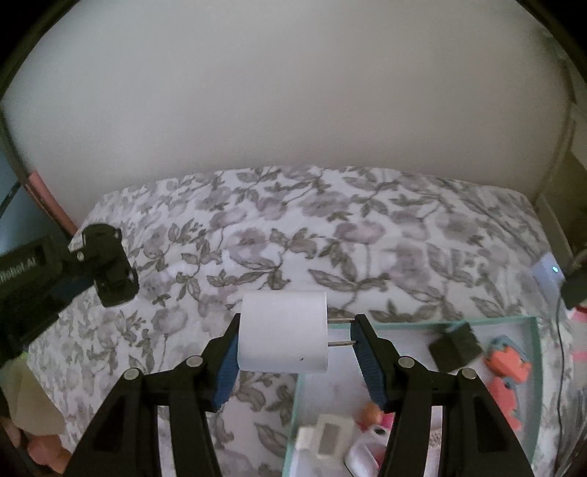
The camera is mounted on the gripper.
Point to the plain pale wall, then give the depth in cm.
(294, 92), 31.9 centimetres
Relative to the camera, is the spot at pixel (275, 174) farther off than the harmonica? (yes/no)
I can't spot any harmonica.
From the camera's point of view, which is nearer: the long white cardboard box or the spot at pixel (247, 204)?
No long white cardboard box in view, so I can't say.
Depth estimate for the grey floral bedspread at (367, 235), please.
About 29.2 centimetres.
